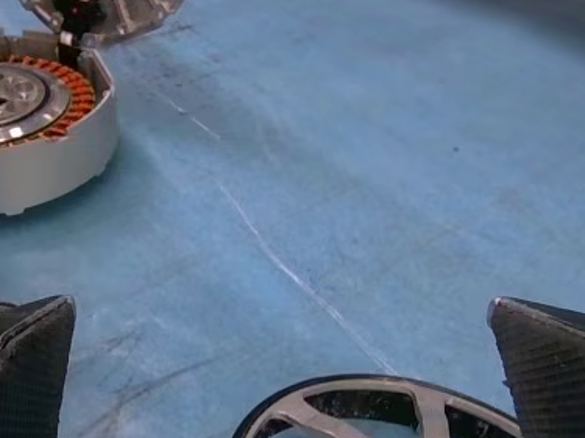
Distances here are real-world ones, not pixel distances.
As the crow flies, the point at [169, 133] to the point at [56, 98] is 5.1 centimetres.
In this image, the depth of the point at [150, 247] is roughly 20.2 centimetres.
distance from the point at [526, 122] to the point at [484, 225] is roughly 8.7 centimetres
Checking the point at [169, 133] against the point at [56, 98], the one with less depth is the point at [56, 98].
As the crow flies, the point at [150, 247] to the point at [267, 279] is 4.1 centimetres.
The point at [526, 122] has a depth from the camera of 29.7 centimetres.
